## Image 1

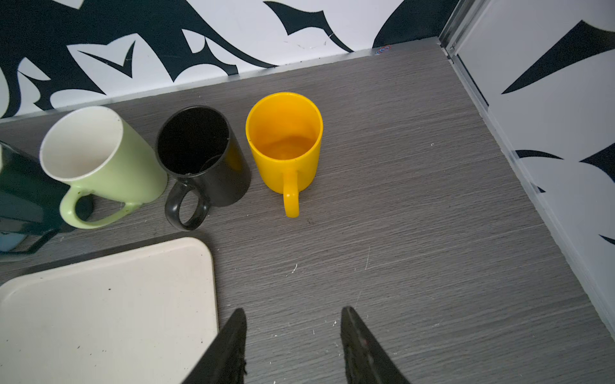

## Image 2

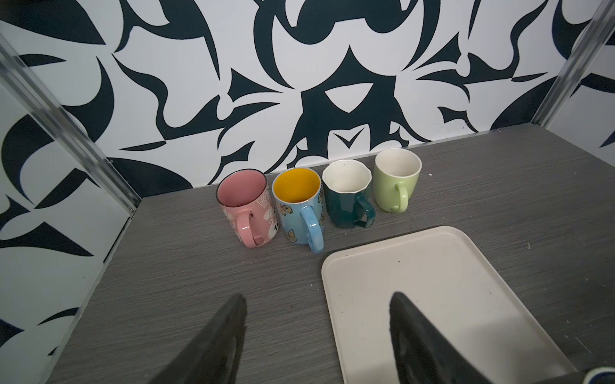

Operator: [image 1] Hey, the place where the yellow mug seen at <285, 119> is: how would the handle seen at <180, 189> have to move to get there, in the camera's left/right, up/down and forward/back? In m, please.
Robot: 0.107 meters right; 0.082 meters up; 0.042 meters forward
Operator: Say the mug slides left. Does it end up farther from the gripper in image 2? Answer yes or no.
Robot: Yes
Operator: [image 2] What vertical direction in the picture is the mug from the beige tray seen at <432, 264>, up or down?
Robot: Up
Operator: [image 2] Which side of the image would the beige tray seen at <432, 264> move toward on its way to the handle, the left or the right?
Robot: Left
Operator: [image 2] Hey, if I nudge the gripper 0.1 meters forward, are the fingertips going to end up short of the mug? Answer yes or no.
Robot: Yes
